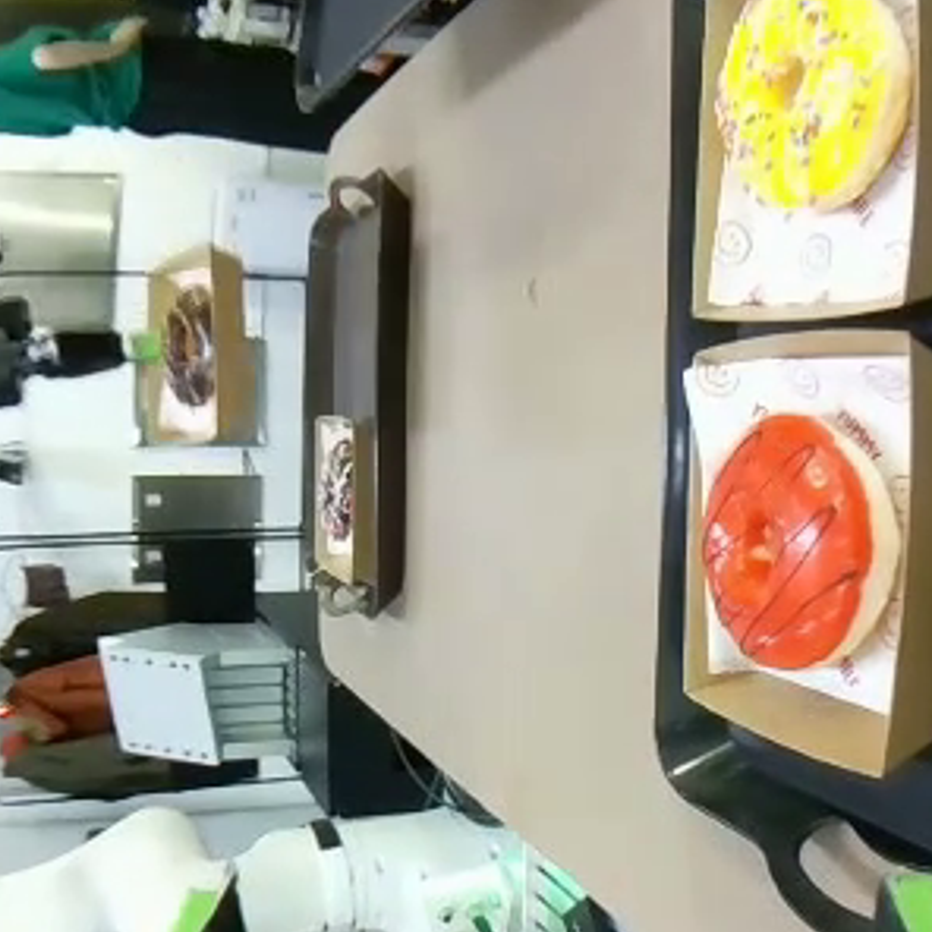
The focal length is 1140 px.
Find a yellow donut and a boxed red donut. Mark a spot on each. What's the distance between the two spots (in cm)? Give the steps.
Yellow donut: at (817, 77), depth ≈ 37.4 cm
Boxed red donut: at (823, 511), depth ≈ 38.9 cm
Offset across the image ≈ 15.7 cm
Depth offset = 38.9 − 37.4 = 1.5 cm
Distance = √(offset across the image² + depth offset²) = √(15.7² + 1.5²) = 15.8 cm
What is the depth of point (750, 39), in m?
0.406
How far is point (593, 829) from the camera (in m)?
0.649
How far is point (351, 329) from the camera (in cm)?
107.6
